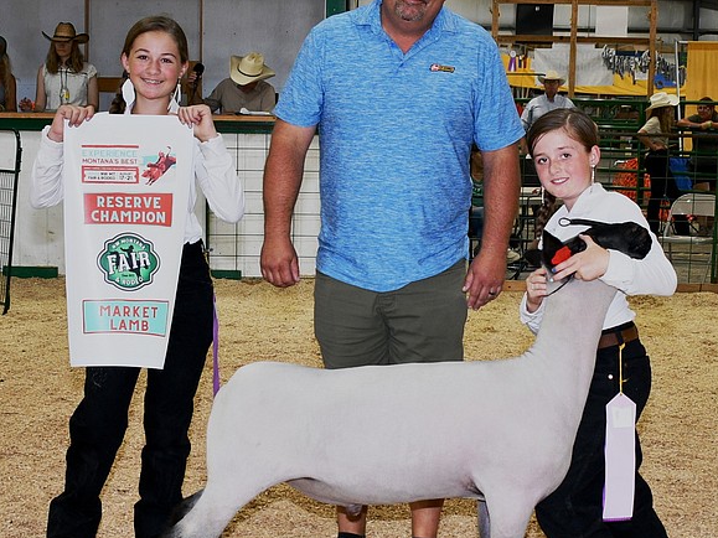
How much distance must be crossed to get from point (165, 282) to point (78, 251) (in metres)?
0.29

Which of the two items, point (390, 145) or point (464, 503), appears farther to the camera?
point (464, 503)

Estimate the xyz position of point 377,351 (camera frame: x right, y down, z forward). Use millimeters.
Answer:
(59, 264, 3975)

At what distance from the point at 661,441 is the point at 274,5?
30.7ft

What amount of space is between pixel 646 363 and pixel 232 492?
121 centimetres

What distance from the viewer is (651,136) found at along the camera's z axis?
13.5 meters

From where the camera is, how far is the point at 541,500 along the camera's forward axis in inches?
132

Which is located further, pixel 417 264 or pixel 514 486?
pixel 417 264

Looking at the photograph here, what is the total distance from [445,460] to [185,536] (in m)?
0.77

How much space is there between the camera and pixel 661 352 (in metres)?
8.69

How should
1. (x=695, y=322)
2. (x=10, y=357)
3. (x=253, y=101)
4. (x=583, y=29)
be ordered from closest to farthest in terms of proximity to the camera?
(x=10, y=357) < (x=695, y=322) < (x=253, y=101) < (x=583, y=29)

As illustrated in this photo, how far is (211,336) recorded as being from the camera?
13.2ft

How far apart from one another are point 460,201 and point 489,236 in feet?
0.53

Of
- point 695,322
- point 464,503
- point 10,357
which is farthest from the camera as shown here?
point 695,322

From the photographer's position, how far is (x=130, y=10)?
14.8 meters

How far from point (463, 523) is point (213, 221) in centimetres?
739

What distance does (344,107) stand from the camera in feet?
12.5

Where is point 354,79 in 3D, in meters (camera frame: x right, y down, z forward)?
(-0.02, -0.57, 3.79)

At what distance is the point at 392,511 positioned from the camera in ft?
16.8

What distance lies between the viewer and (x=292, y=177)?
12.8 feet

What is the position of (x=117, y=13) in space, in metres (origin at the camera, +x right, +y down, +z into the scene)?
(-2.85, -3.00, 14.77)

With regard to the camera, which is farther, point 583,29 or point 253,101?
point 583,29

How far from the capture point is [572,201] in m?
3.47
